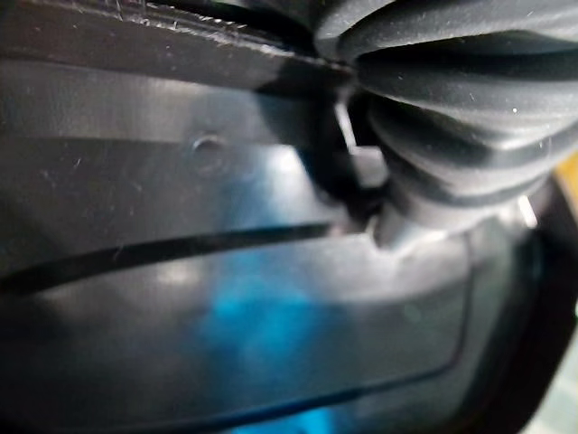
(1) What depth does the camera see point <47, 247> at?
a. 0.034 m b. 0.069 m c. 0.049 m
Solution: b.
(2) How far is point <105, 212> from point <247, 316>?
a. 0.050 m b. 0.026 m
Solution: a.
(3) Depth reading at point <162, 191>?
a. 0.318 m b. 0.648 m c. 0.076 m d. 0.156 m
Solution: c.
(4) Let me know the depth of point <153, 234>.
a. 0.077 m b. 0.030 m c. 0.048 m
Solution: a.
